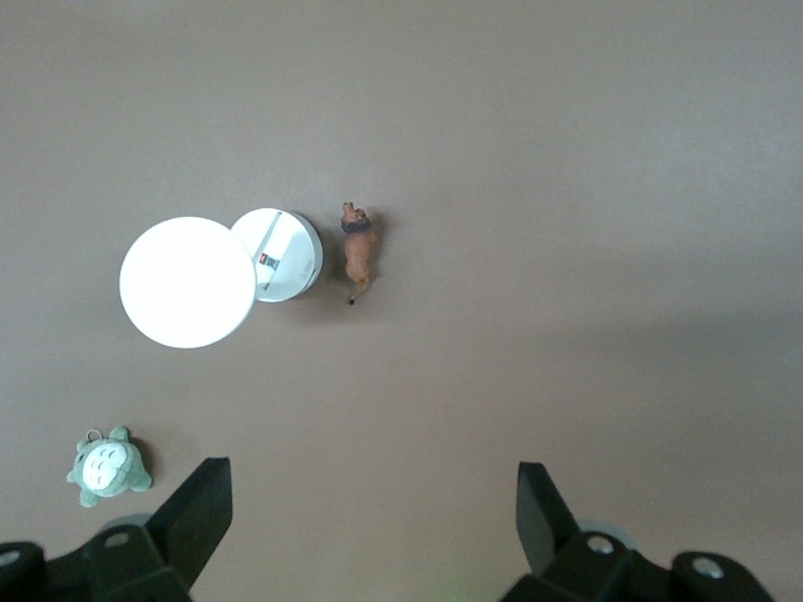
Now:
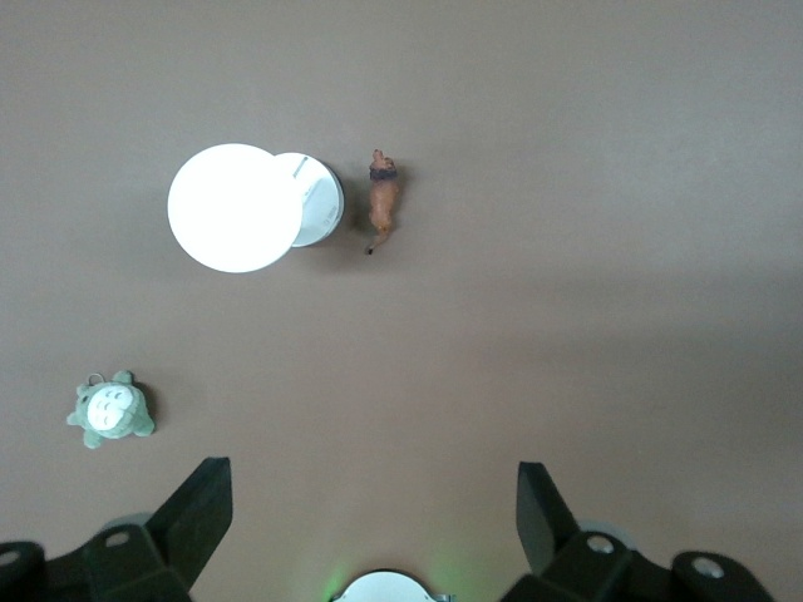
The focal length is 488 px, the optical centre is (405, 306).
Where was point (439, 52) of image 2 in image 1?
[410, 95]
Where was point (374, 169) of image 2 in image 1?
[344, 223]
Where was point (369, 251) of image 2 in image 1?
[350, 301]
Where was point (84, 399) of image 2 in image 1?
[81, 457]
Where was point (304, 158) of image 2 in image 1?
[278, 213]
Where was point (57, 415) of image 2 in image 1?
[57, 473]
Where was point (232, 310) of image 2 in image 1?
[220, 364]
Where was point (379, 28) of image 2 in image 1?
[348, 76]
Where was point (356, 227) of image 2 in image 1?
[337, 278]
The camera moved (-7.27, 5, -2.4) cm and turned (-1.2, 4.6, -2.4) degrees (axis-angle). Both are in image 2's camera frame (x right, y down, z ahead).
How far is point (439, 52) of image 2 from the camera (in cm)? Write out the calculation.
Same point in image 1: (410, 95)
Lens distortion: small
Without the rotation = (410, 95) rotated by (1.2, -4.6, 2.4) degrees = (380, 82)
Shift in x = 380 - 439 = -59 px
Pixels from centre = 380 - 405 = -25 px
Depth = (focal length * move right - pixels from centre * move ahead) / shift = (488 * (-7.27) - (-25) * (-2.4)) / (-59) = (-3547.76 - 60) / (-59) = -3607.76 / (-59) = 61.1 cm
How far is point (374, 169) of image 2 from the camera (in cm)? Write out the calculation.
Same point in image 1: (344, 223)
Lens distortion: small
Without the rotation = (344, 223) rotated by (1.2, -4.6, 2.4) degrees = (307, 208)
Shift in x = 307 - 374 = -67 px
Pixels from centre = 307 - 405 = -98 px
Depth = (focal length * move right - pixels from centre * move ahead) / shift = (488 * (-7.27) - (-98) * (-2.4)) / (-67) = (-3547.76 - 235.2) / (-67) = -3782.96 / (-67) = 56.5 cm
